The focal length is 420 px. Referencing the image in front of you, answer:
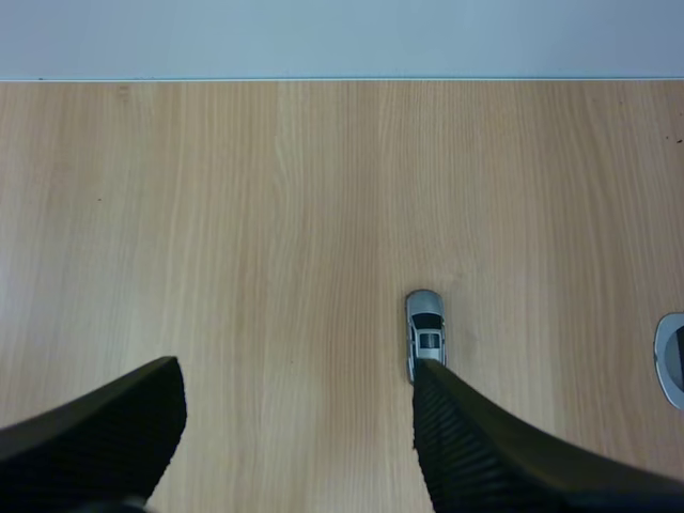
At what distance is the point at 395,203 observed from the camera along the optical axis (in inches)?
12.57

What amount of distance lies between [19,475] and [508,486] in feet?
0.24

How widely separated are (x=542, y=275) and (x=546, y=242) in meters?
0.03

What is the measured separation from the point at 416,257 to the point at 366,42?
0.16 meters

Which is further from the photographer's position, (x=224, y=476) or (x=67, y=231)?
(x=67, y=231)

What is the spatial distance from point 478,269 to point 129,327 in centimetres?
26.4

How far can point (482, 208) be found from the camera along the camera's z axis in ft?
1.04

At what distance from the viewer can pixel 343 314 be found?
30.6cm

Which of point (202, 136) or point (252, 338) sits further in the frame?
point (202, 136)

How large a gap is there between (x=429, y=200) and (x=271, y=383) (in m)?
0.18

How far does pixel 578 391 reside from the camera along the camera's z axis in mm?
292

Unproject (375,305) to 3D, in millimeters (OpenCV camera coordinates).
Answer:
(23, 33, 307)

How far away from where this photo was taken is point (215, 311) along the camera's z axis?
309mm

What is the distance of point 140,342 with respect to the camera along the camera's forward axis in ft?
1.01

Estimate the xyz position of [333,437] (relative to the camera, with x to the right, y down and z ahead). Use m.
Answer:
(-0.008, 0.125, 0.292)

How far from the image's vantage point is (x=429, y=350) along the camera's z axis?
0.911 feet

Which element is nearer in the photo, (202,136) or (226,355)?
(226,355)

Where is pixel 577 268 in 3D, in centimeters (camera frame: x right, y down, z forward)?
(17.3, 0.6, 30.6)

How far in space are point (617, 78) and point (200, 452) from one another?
0.43m

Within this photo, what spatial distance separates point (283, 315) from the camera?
307mm

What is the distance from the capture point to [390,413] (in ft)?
0.96
